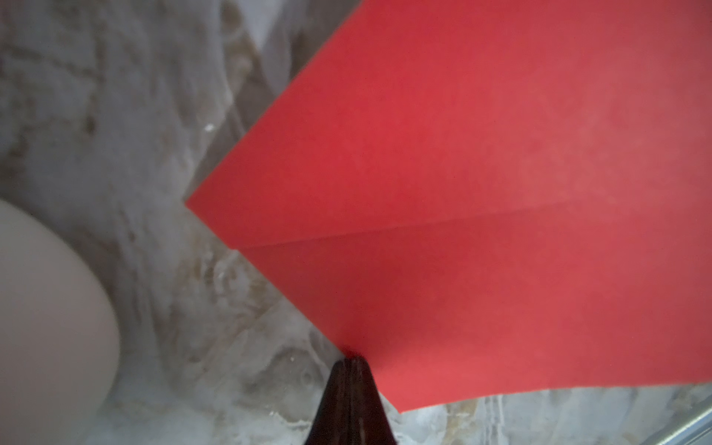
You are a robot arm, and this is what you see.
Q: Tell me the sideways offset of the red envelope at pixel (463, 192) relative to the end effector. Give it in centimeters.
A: Right by 3.1 centimeters
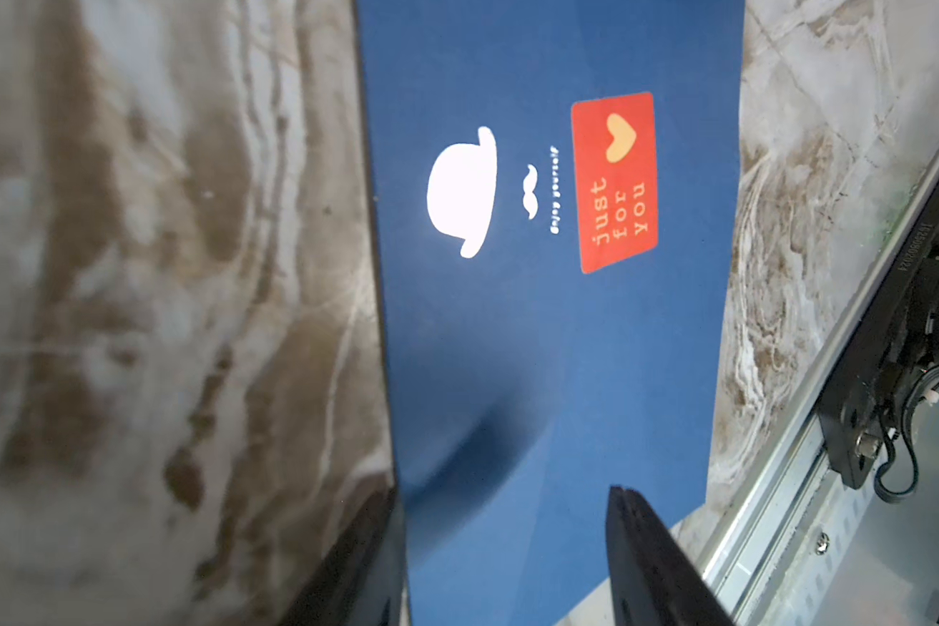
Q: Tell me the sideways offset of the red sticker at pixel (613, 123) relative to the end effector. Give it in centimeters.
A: Right by 2.4 centimeters
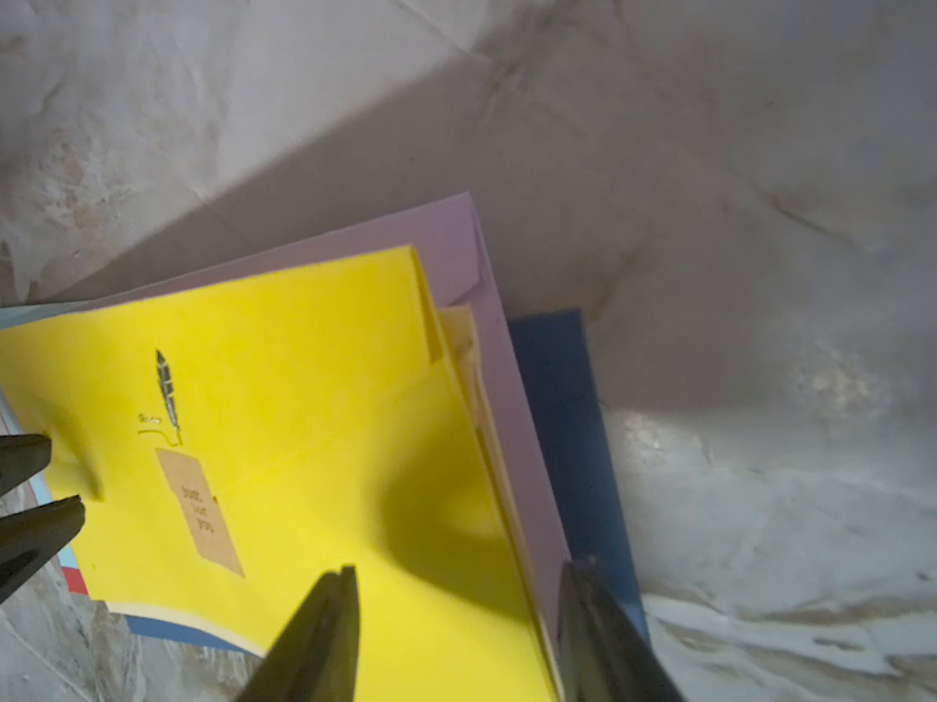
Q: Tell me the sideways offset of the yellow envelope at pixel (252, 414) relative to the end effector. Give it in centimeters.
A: Left by 4.9 centimeters
